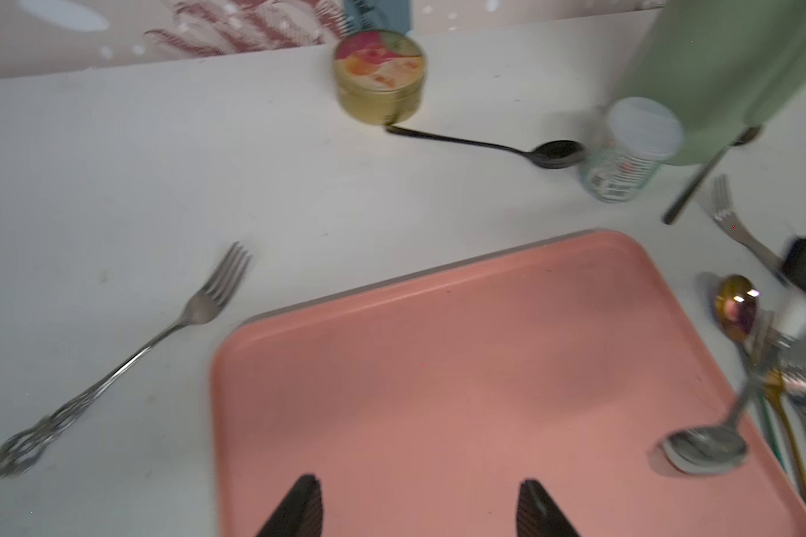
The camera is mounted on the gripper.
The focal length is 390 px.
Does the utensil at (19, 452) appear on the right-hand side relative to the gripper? no
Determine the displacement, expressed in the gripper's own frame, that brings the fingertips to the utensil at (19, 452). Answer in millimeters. left 265 millimeters, down 126 millimeters, forward 116 millimeters
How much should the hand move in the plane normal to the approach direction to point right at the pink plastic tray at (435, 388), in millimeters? right 10 millimeters, down 119 millimeters
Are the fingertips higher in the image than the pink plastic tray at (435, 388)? no
